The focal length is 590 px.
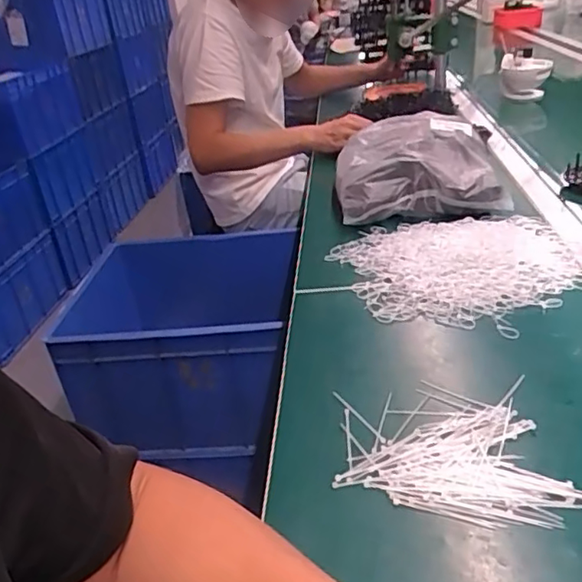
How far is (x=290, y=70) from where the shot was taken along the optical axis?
1.53 meters

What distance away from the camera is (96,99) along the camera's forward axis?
250.2 centimetres

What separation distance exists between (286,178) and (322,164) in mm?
284

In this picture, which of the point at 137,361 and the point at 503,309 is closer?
the point at 503,309

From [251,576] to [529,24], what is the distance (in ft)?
8.35

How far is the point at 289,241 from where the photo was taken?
1.34m

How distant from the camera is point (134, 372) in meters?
1.05

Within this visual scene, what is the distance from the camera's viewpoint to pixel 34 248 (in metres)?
2.09

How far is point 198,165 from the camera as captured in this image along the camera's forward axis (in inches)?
49.66

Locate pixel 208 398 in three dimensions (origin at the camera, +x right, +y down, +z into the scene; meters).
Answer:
(-0.149, 0.195, 1.071)

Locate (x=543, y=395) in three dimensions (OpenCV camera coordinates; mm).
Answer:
(219, 91, 513)

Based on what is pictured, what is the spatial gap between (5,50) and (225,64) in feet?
4.70

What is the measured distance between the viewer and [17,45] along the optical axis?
2.20 metres

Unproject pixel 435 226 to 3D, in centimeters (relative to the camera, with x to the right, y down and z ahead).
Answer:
(19.6, -8.8, 80.4)

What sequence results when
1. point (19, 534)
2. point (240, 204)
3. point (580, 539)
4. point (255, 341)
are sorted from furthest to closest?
point (240, 204)
point (255, 341)
point (580, 539)
point (19, 534)

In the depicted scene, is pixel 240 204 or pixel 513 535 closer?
pixel 513 535

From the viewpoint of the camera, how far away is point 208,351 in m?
1.02

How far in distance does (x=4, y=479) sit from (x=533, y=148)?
1542 mm

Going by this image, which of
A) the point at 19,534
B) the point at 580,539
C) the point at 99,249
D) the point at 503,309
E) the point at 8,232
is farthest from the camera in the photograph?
the point at 99,249

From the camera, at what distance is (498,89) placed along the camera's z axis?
5.038 ft

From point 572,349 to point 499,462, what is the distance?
0.18 meters

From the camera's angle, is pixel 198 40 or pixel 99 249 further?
pixel 99 249
